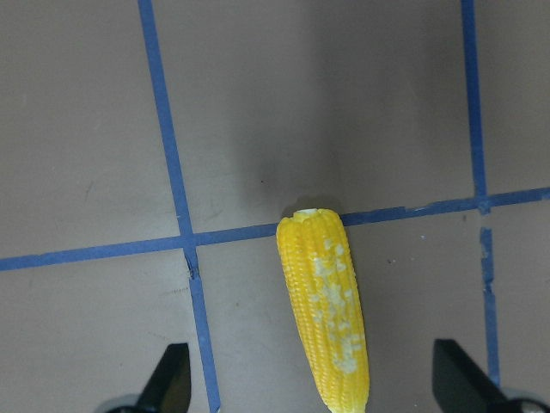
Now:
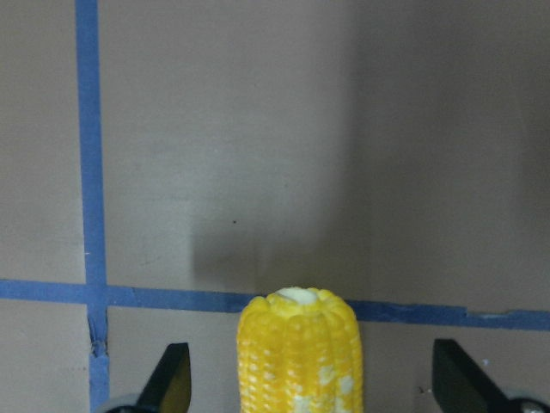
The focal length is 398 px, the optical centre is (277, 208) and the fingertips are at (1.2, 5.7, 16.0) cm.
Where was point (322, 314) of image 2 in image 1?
[320, 215]
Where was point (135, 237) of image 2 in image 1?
[206, 202]
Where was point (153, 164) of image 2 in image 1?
[209, 156]
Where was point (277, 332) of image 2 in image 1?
[298, 229]
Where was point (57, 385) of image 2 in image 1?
[171, 302]
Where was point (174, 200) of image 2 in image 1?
[225, 175]
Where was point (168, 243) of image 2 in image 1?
[226, 201]
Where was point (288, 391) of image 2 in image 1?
[309, 257]
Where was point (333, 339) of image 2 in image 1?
[328, 226]
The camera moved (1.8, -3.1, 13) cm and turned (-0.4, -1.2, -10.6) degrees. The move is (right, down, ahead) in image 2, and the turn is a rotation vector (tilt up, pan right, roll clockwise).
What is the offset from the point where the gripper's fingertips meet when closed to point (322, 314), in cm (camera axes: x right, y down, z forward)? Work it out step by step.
In image 1: (320, 215)
Lens distortion: small
Without the rotation = (320, 215) rotated by (0.4, 1.2, 10.6) degrees = (327, 221)
Parallax in y = 221 - 314 = -93 px
Pixels from centre = 221 - 208 = 13 px
Depth = (focal length * move down - pixels from centre * move ahead) / parallax = (398 * (-3.1) - 13 * 13) / (-93) = (-1233.8 - 169) / (-93) = -1402.8 / (-93) = 15.1 cm
Right of the camera = (x - centre x) * depth / focal length = (322 - 277) * 15.1 / 398 = 1.7 cm
Down from the camera = (y - centre y) * depth / focal length = (314 - 208) * 15.1 / 398 = 4.0 cm
Offset = (right, down, depth) - fingertips = (1.7, 4.0, 15.1) - (1.2, 5.7, 16.0) = (0.5, -1.7, -0.9) cm
Between the fingers? no
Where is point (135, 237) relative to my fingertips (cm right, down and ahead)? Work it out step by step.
In image 1: (206, 202)
Lens distortion: small
Without the rotation = (206, 202) rotated by (0.4, 1.2, 10.6) degrees = (217, 187)
Parallax in x = 217 - 135 = 82 px
Pixels from centre = 217 - 277 = -60 px
Depth = (focal length * move right - pixels from centre * move ahead) / parallax = (398 * 1.8 - (-60) * 13) / 82 = (716.4 - (-780)) / 82 = 1496.4 / 82 = 18.2 cm
Right of the camera = (x - centre x) * depth / focal length = (135 - 277) * 18.2 / 398 = -6.5 cm
Down from the camera = (y - centre y) * depth / focal length = (237 - 208) * 18.2 / 398 = 1.3 cm
Offset = (right, down, depth) - fingertips = (-6.5, 1.3, 18.2) - (1.2, 5.7, 16.0) = (-7.7, -4.4, 2.2) cm
Between the fingers? no
